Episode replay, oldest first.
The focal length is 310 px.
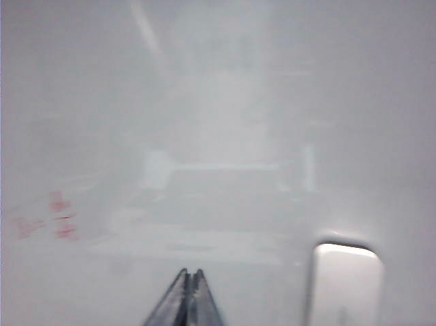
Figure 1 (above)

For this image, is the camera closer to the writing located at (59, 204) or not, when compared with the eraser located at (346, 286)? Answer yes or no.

no

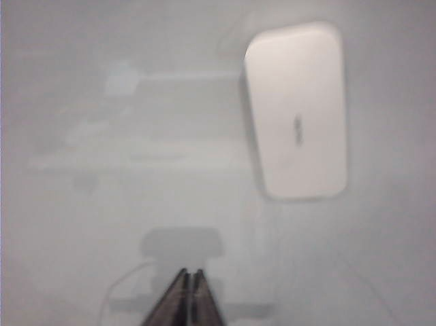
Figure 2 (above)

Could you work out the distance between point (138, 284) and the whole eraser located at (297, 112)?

25.8 cm

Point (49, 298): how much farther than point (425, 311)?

5.4 cm

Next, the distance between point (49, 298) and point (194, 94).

31.1 cm

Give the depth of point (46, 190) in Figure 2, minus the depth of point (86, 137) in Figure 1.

-5.4 cm

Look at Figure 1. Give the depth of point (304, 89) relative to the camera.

31.0 cm

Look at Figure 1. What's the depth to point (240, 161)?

33.0 cm

